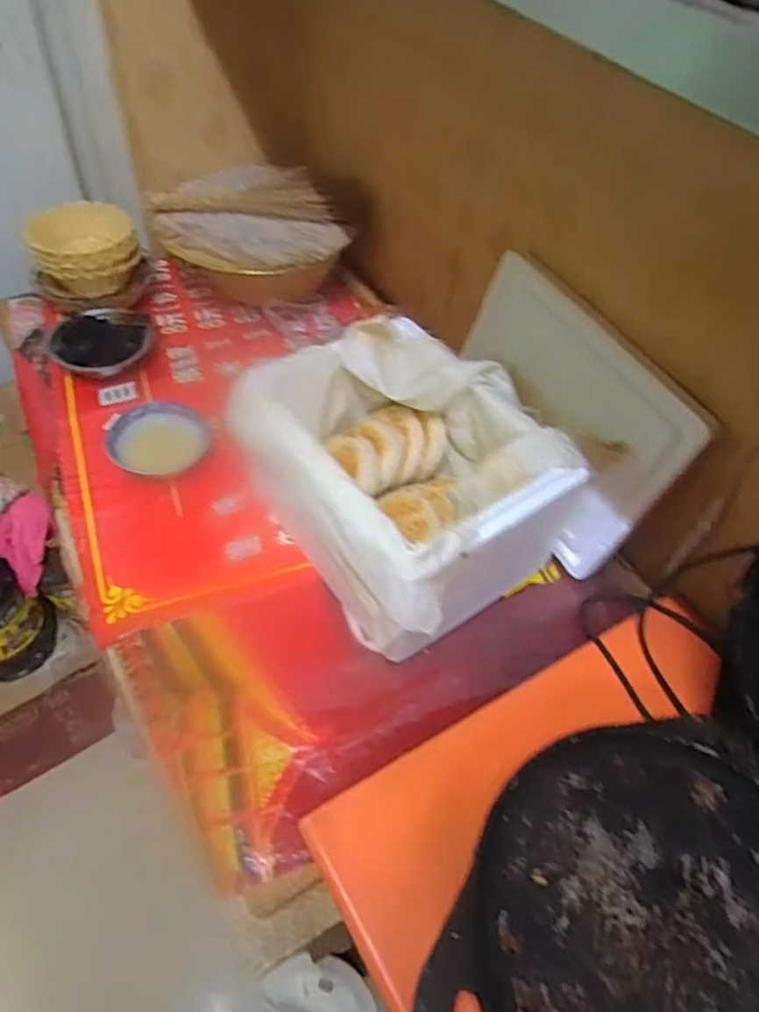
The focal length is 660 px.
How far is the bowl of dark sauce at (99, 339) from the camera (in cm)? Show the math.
Edge pixels: (46, 342), (152, 342)
True size ≈ 18.5 cm
Size in the image = 152 - 46 = 106 px
Distance = focal length * true size / size in the image = 660 * 18.5 / 106 = 115.2 cm
